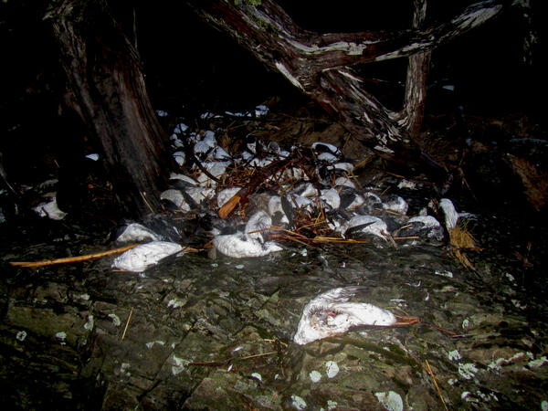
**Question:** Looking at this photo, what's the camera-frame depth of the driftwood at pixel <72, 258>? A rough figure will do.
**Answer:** It's 117cm away.

